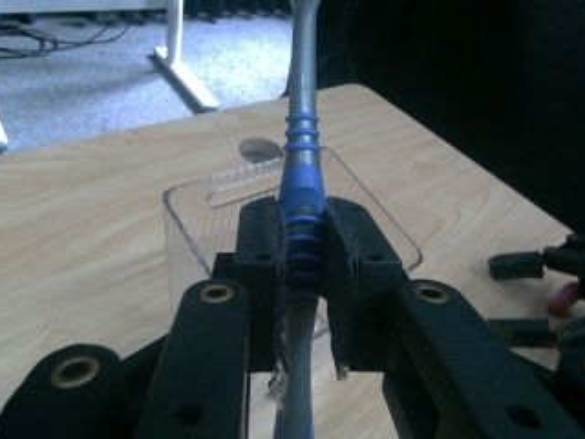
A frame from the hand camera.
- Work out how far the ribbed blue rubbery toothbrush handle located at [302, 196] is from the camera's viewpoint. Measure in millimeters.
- 105 millimeters or so.
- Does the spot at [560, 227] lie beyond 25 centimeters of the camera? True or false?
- True
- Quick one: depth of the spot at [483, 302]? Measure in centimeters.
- Maybe 35.1 centimeters.
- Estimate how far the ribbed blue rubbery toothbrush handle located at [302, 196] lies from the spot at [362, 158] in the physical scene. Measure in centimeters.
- About 37.1 centimeters.
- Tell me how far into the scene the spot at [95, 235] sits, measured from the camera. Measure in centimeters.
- About 29.3 centimeters from the camera.
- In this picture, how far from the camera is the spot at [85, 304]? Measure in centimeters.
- Maybe 25.3 centimeters.
